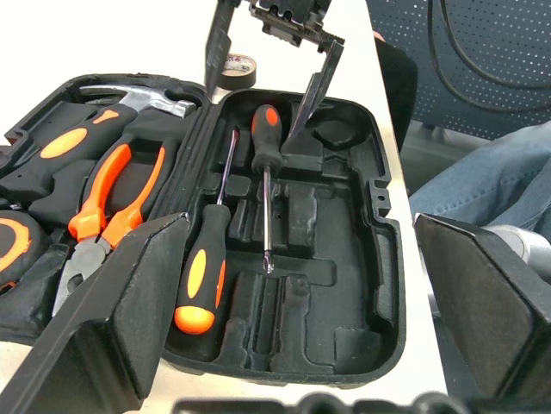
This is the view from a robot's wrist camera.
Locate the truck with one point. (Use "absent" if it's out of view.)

absent

How far are the small dark tape roll seen at (234, 68) and the spot at (386, 364) from each other (cm)? (Use "absent" if it's out of view.)

33.3 cm or so.

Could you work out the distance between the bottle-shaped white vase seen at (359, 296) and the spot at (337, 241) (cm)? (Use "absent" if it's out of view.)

absent

camera to the spot at (222, 216) distance pls
(Unit: cm)

The depth is 22.7 cm.

Give a pixel on the hammer, and its distance along the optical axis in cm. (Use "absent" if it's out of view.)

(147, 101), 30.6 cm

